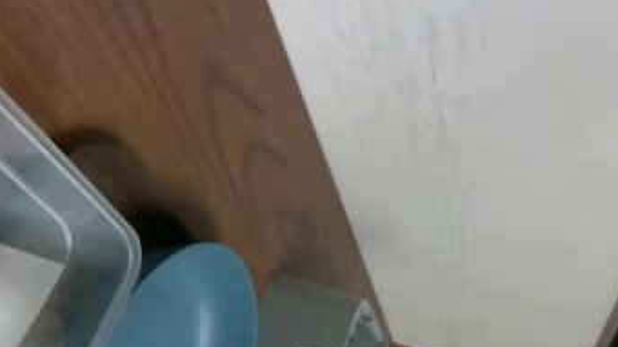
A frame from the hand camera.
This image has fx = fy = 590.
[INFO] depth of the spot at [242, 66]: 50.1cm
[INFO] the spot at [573, 29]-the spot at [93, 237] closer to camera: the spot at [93, 237]
[INFO] the spot at [457, 197] depth: 67.4cm
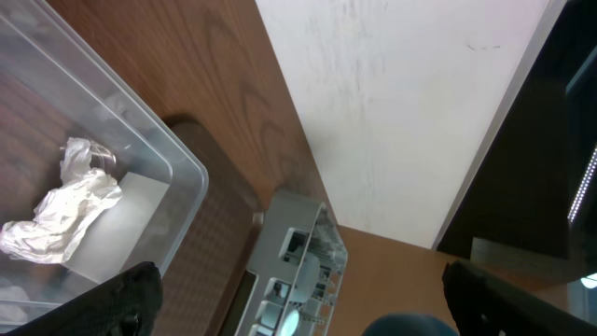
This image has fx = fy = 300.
[INFO] depth of the spot at [85, 90]: 18.5cm
[INFO] the spot at [456, 183]-the spot at [228, 176] closer to camera: the spot at [228, 176]
[INFO] the spot at [411, 49] depth: 42.2cm
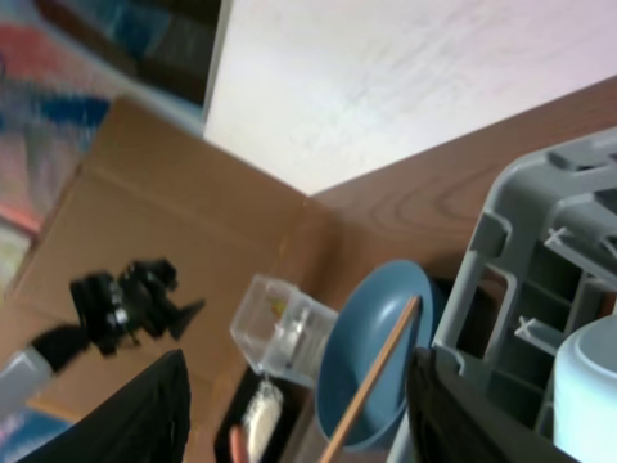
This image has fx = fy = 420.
[INFO] depth of the spot at [314, 358]: 59.5cm
[INFO] the spot at [77, 205]-the spot at [554, 86] closer to camera: the spot at [554, 86]
[INFO] the spot at [534, 95] depth: 44.5cm
